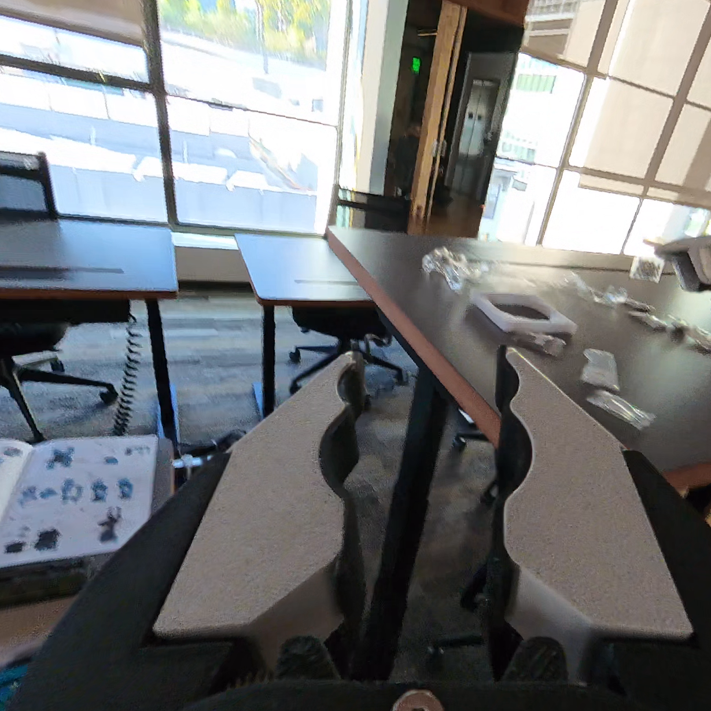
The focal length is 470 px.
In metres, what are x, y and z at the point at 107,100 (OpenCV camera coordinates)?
(-1.448, -1.537, 3.347)

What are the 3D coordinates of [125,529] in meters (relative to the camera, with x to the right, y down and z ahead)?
(-0.377, 0.304, 0.856)

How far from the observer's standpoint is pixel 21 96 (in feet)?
10.65

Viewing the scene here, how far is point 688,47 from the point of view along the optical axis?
394.3cm

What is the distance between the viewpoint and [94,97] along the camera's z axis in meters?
3.33

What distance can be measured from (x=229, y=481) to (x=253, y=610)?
0.094ft

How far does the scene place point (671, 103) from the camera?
13.709 feet

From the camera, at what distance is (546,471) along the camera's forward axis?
81 millimetres

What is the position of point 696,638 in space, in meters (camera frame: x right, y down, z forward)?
(0.045, 0.037, 0.051)

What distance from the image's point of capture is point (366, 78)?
10.574 ft

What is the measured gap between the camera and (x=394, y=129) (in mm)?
3217

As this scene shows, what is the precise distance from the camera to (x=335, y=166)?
3.88 m

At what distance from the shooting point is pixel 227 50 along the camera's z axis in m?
3.38
